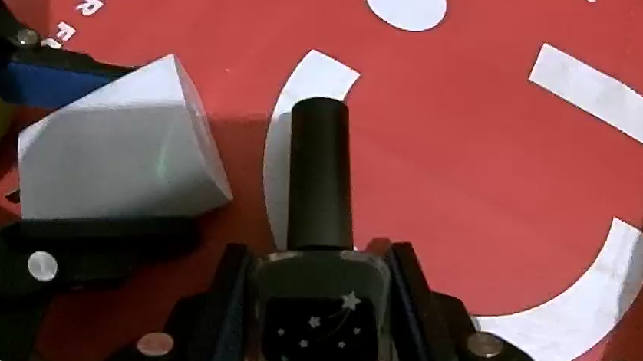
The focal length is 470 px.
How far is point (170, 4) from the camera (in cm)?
18.2
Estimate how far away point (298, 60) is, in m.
0.162
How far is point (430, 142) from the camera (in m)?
0.147
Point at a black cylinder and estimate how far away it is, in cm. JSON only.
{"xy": [321, 223], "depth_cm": 11.4}
